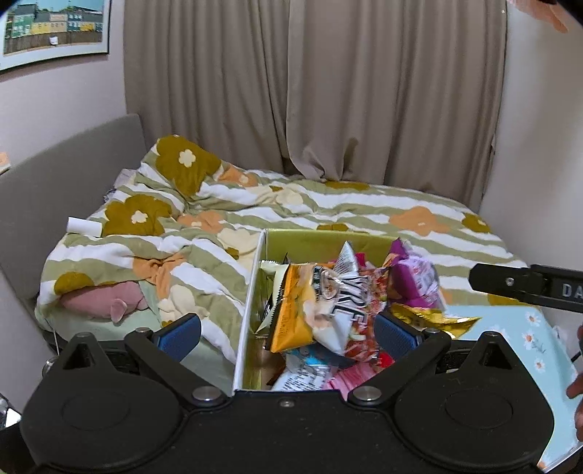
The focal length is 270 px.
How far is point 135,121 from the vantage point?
1225 mm

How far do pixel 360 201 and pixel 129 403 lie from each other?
120.3cm

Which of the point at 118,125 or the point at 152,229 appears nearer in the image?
the point at 152,229

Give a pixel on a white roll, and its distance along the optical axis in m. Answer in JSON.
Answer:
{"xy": [84, 226], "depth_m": 0.714}

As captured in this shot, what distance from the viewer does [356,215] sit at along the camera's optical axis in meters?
1.10

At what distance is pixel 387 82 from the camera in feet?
3.64

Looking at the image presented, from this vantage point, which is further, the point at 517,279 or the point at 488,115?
the point at 488,115

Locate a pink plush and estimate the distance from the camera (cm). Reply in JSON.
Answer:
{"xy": [109, 299], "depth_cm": 62.6}

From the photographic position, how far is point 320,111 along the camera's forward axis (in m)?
1.21

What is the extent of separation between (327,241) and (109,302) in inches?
23.92

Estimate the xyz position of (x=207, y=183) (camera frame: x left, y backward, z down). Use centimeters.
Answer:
(34.2, -109.7, -29.5)

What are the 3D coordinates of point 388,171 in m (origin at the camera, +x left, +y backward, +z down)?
(-0.590, -1.463, -0.473)

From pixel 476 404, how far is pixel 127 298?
2.567 ft

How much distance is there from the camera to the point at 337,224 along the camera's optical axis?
102.9 cm

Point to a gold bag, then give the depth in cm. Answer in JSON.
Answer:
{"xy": [434, 319], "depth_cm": 20.8}

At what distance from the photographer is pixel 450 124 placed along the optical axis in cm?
116.8

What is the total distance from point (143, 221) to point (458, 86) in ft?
5.39

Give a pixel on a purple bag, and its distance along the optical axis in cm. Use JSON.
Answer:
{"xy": [412, 281], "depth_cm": 26.9}

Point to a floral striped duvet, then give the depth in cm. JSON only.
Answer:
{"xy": [328, 208], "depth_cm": 114.7}

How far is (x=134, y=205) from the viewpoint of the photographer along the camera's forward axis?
36.45 inches

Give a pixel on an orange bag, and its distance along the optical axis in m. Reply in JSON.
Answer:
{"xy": [295, 306], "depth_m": 0.249}

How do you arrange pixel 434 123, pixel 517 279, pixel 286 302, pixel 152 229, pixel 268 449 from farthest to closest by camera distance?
pixel 434 123, pixel 152 229, pixel 286 302, pixel 517 279, pixel 268 449

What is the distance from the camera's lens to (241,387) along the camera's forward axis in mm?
214
